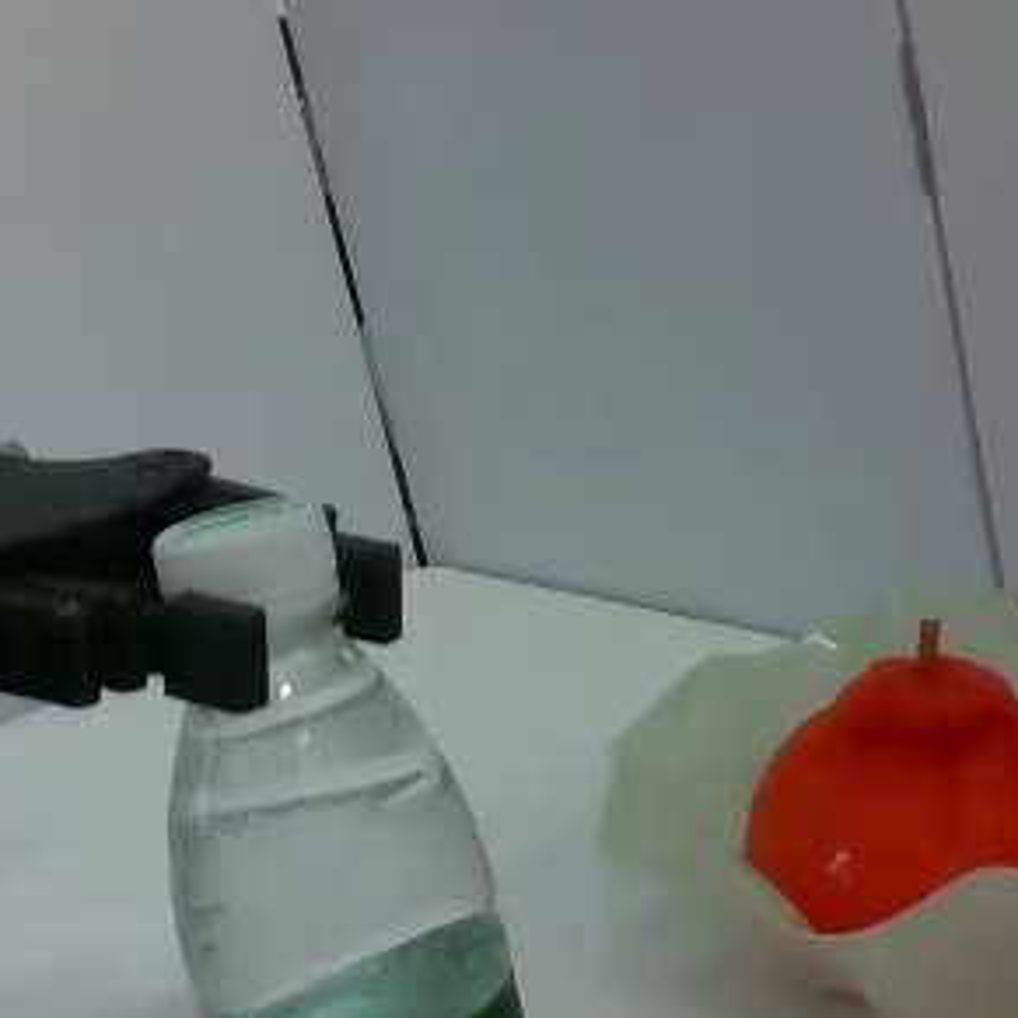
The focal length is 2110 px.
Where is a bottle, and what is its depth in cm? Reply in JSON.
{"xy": [334, 879], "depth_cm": 37.4}
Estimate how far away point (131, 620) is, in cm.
36.1
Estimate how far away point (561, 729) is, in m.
0.780
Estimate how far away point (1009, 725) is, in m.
0.526
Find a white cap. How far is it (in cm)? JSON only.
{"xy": [264, 554], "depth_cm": 36.6}
